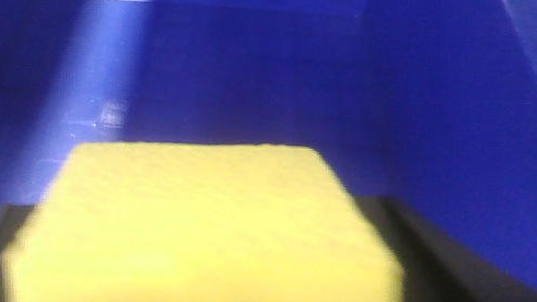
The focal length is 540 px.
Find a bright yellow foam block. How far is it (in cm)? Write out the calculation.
Pixel: (168, 256)
Edges: (4, 256), (392, 256)
Size in pixels = 392 - 4 = 388 px
Actual size ≈ 5.0 cm
Distance = focal length · actual size / size in pixels = 540 · 5.0 / 388 = 7.0 cm
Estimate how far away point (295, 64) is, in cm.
46.4
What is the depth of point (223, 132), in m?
0.41
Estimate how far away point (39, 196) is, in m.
0.38
